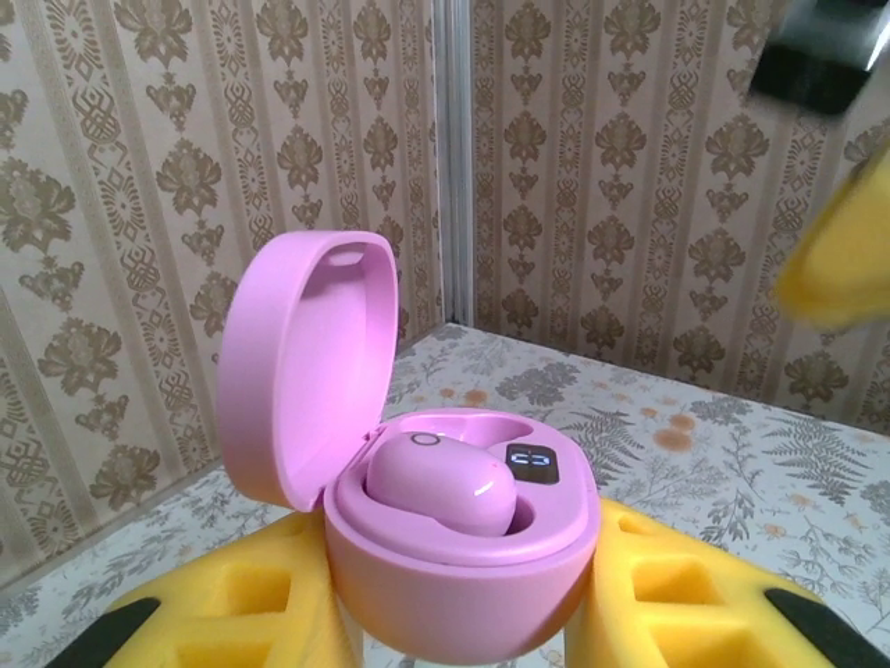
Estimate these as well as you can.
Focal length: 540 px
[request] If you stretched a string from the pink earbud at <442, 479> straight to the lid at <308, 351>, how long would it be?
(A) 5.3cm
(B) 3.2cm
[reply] (B) 3.2cm
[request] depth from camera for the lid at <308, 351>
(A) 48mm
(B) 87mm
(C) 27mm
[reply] (B) 87mm
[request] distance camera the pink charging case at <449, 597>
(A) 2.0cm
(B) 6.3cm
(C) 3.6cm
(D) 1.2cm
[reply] (B) 6.3cm
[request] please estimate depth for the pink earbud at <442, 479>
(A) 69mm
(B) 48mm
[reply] (A) 69mm
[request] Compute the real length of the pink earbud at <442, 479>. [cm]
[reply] 2.0cm
